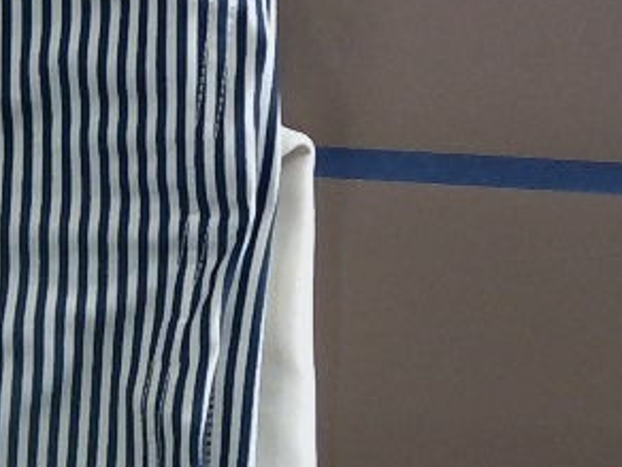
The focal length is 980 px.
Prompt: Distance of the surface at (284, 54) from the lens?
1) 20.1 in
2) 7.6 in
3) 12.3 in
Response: 3)

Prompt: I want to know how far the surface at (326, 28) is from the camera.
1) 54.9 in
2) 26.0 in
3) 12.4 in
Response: 3)

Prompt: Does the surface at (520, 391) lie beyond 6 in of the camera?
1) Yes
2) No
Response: 1)

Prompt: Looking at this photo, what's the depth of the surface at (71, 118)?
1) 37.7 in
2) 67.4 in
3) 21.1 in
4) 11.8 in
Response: 4)

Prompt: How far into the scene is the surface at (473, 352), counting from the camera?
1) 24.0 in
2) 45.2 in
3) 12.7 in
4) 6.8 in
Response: 3)

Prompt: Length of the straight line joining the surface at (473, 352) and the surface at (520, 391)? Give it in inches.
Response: 0.8 in.

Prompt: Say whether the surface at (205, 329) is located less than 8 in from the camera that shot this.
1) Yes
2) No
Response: 2)

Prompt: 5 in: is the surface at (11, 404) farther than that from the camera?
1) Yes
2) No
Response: 1)

